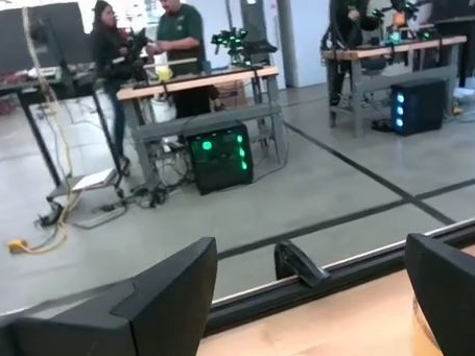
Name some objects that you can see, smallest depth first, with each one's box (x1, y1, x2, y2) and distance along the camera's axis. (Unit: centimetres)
1. wooden workbench: [117, 67, 279, 100], 255.8 cm
2. black computer tower: [186, 122, 254, 195], 261.5 cm
3. yellow cup: [156, 66, 172, 81], 276.5 cm
4. wooden workbench: [323, 35, 467, 61], 314.2 cm
5. black computer tower: [390, 79, 447, 136], 324.9 cm

